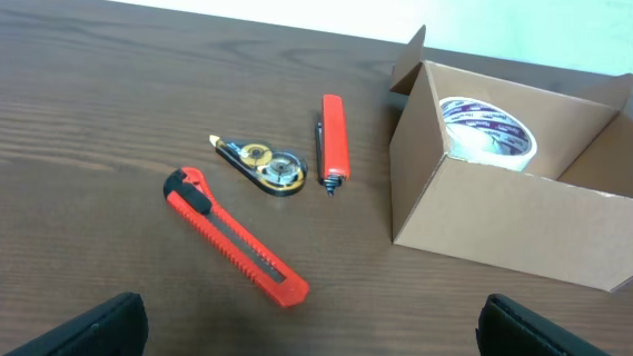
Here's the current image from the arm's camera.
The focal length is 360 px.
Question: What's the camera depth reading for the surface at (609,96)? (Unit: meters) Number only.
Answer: 0.348

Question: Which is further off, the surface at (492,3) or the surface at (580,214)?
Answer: surface at (492,3)

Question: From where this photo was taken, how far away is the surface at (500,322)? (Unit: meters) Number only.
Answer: 0.085

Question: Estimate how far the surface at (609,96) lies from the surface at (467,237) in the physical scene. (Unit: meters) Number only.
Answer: 0.219

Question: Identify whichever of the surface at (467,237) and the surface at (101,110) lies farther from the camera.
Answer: surface at (101,110)

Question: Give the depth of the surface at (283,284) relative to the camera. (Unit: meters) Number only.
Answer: 0.240

